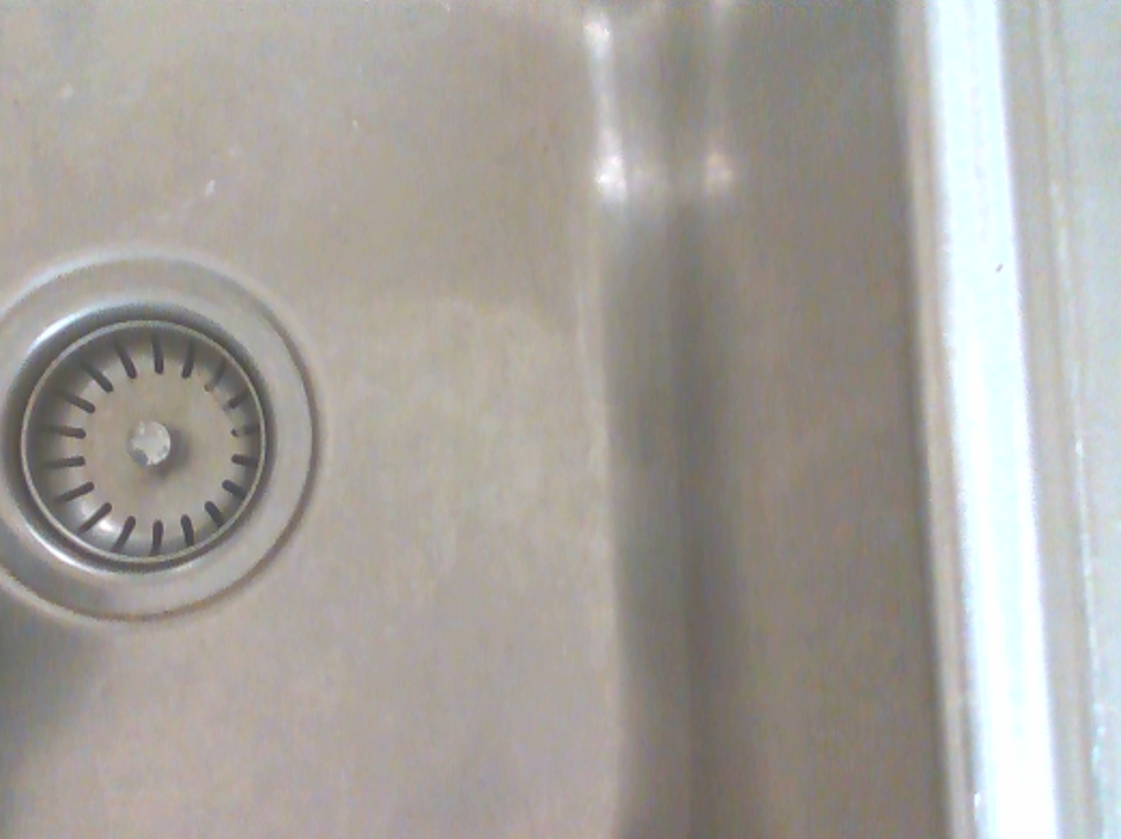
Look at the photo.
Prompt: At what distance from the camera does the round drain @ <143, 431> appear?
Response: Around 40.8 centimeters.

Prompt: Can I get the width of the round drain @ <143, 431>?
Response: Around 7.6 centimeters.

